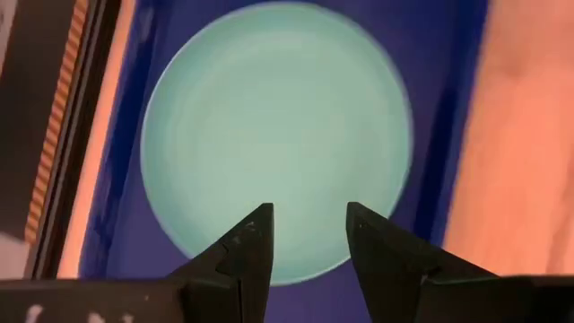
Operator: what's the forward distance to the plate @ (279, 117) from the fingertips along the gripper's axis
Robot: 0.189 metres
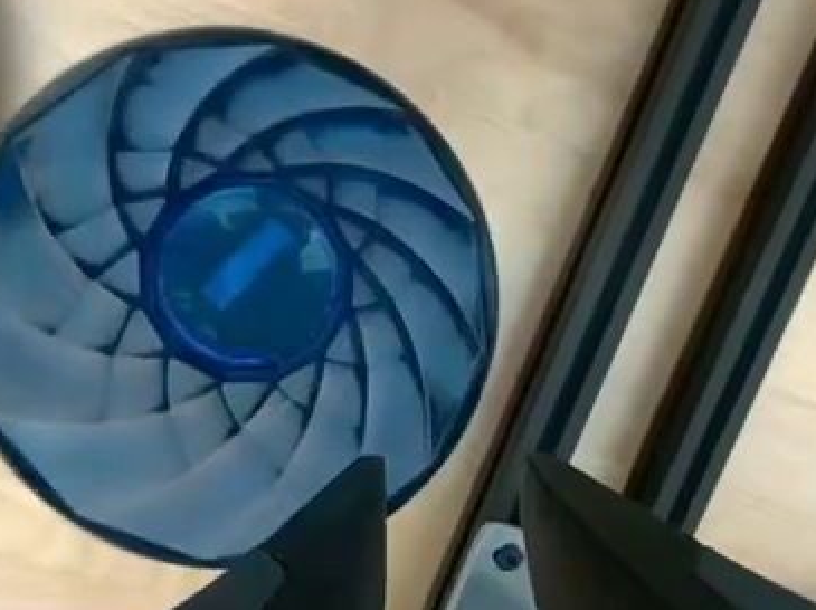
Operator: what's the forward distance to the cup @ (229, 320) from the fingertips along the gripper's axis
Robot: 0.020 metres
